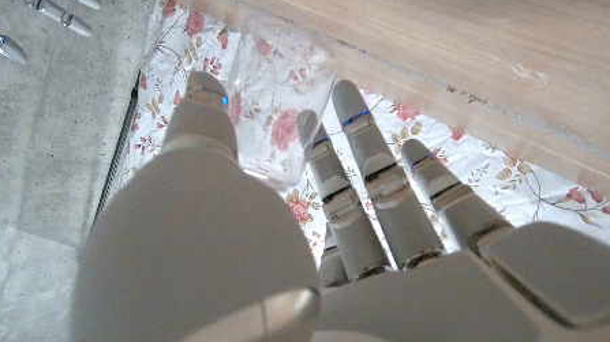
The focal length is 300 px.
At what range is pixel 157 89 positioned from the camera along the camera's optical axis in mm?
877

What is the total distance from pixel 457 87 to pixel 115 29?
3.026 ft

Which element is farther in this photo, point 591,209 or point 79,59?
point 79,59

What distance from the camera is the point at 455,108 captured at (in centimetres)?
42.5

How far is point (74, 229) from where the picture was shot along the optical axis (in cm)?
101.3

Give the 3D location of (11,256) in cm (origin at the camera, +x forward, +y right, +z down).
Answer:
(87.5, -85.2, 23.3)

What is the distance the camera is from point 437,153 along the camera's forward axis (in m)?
0.602

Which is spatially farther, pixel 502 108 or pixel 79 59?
pixel 79 59

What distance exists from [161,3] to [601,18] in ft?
3.100

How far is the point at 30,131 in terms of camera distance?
2.632 feet

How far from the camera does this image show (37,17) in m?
0.734

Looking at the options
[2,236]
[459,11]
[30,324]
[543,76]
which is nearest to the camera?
[459,11]

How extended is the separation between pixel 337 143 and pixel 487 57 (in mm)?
459

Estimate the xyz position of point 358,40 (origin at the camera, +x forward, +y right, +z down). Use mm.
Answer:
(351, 59, -132)

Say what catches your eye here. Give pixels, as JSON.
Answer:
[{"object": "transparent bottle", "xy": [277, 101]}]

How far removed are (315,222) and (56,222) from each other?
2.758 ft

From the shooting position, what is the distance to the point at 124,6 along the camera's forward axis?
34.79 inches

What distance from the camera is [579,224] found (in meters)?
0.514
